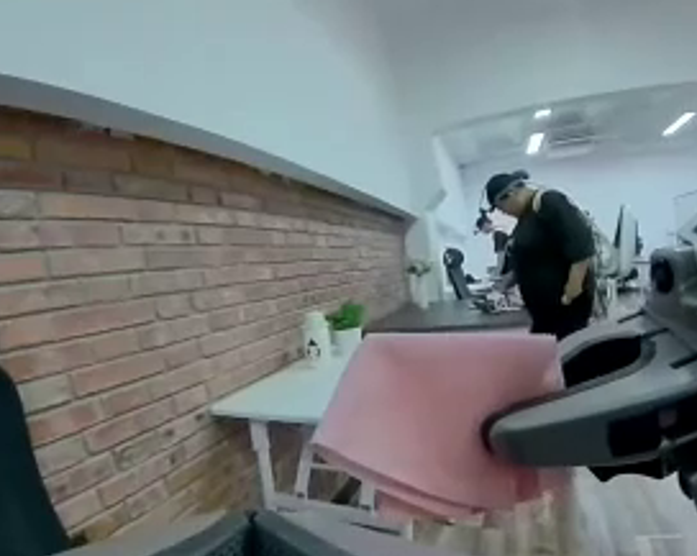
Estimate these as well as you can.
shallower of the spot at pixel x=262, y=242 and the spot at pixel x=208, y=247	the spot at pixel x=208, y=247
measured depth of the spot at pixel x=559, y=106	294 cm
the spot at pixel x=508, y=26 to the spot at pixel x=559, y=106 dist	71 cm
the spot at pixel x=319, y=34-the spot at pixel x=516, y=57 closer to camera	the spot at pixel x=319, y=34
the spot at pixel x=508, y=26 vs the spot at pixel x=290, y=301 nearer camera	the spot at pixel x=290, y=301
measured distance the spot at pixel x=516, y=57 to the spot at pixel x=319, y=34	189 cm
